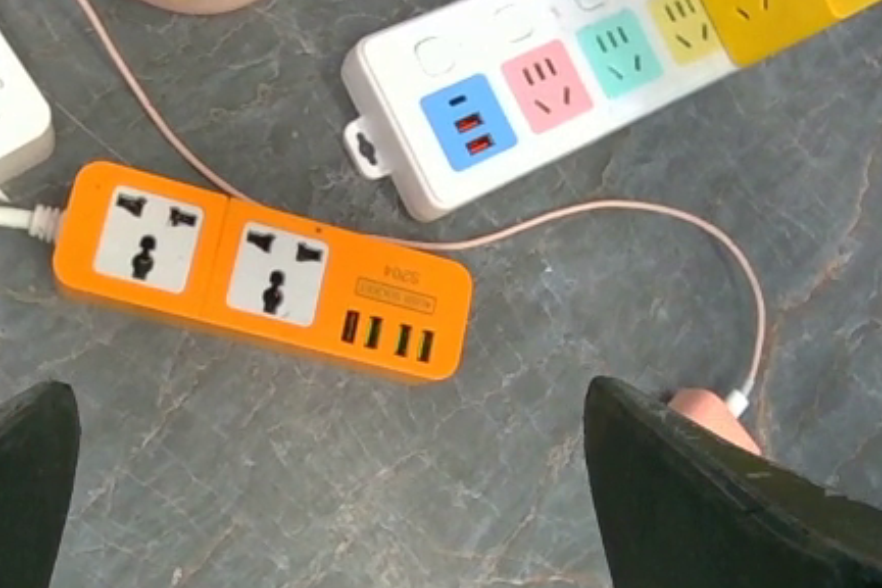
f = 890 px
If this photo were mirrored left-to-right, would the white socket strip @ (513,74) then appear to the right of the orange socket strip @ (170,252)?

no

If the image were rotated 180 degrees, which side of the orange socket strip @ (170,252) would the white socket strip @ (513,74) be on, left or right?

left

